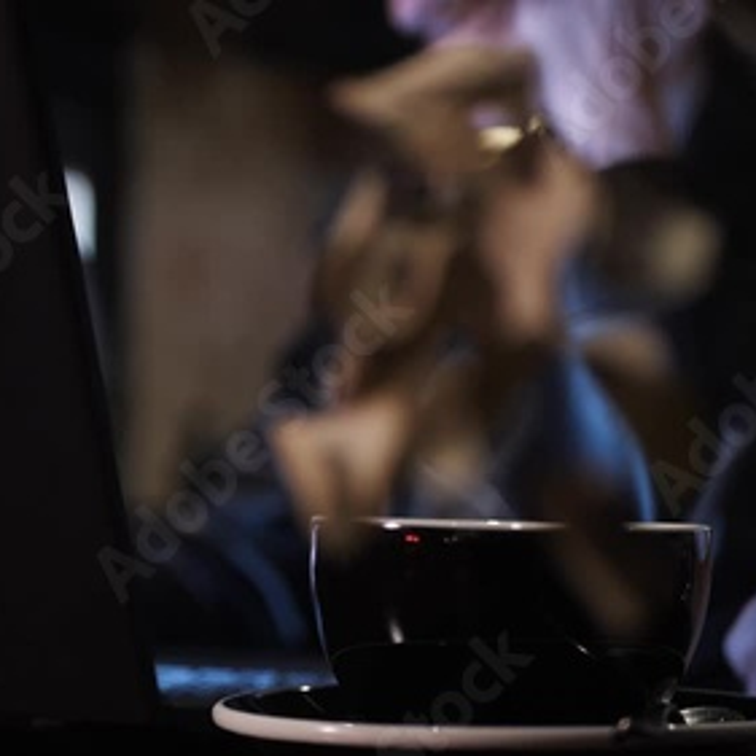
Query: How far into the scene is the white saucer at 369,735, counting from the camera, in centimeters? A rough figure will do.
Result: 63 centimeters.
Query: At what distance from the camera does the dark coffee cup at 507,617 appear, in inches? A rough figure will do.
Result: 27 inches.
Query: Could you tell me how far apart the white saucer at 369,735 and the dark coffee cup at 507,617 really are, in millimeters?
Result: 79 millimeters.
